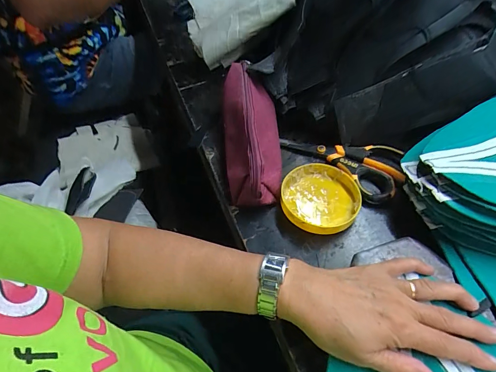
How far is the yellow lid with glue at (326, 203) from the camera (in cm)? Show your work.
Endpoints: (280, 199), (362, 199)
True size ~ 9.9 cm
Apparent size = 362 - 280 = 82 px
Focal length ~ 320 px
Depth = focal length * true size / apparent size = 320 * 9.9 / 82 = 38.6 cm
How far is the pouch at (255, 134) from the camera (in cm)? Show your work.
Endpoints: (244, 62), (255, 206)
True size ~ 18.7 cm
Apparent size = sqrt((255 - 244)**2 + (206 - 62)**2) = 144 px
Depth = focal length * true size / apparent size = 320 * 18.7 / 144 = 41.6 cm
